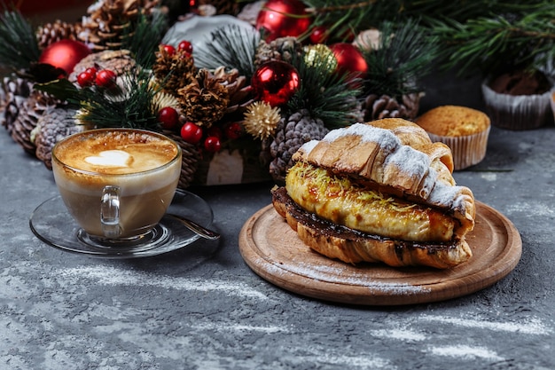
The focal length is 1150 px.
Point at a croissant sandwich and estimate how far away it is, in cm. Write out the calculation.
Pixel: (379, 196)
Edge pixels: (286, 177), (472, 217)
Size in pixels = sqrt((472 - 286)^2 + (217 - 177)^2) = 190 px
True size: about 14.2 cm
Depth = focal length * true size / size in pixels = 1150 * 14.2 / 190 = 85.9 cm
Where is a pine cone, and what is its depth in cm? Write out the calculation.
Pixel: (293, 140)
Edge pixels: (269, 173), (309, 116)
Size in pixels = sqrt((309 - 269)^2 + (173 - 116)^2) = 70 px
True size: about 6.0 cm
Depth = focal length * true size / size in pixels = 1150 * 6.0 / 70 = 98.6 cm
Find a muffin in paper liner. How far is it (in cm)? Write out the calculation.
Pixel: (458, 132)
Edge pixels: (427, 111), (485, 151)
Size in pixels = sqrt((485 - 427)^2 + (151 - 111)^2) = 70 px
True size: about 6.6 cm
Depth = focal length * true size / size in pixels = 1150 * 6.6 / 70 = 108.4 cm
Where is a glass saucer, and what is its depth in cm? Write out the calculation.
Pixel: (150, 245)
Edge pixels: (33, 232), (210, 225)
Size in pixels = sqrt((210 - 33)^2 + (232 - 225)^2) = 177 px
True size: about 14.2 cm
Depth = focal length * true size / size in pixels = 1150 * 14.2 / 177 = 92.3 cm
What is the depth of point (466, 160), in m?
1.07
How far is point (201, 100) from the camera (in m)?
0.98
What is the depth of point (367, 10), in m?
1.17
